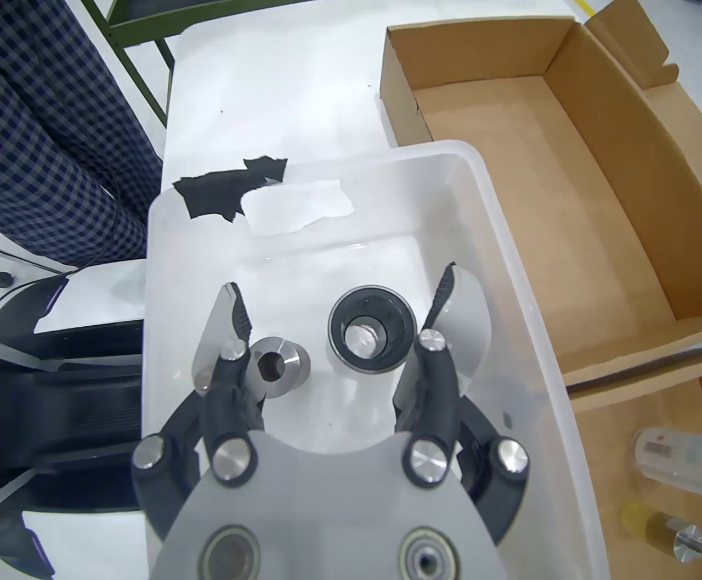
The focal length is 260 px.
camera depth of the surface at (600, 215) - 23 centimeters.
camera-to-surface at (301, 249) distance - 24 centimeters.
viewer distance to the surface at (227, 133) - 29 centimeters.
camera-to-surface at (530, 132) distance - 27 centimeters.
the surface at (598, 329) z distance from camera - 20 centimeters.
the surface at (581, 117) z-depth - 26 centimeters.
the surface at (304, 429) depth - 20 centimeters.
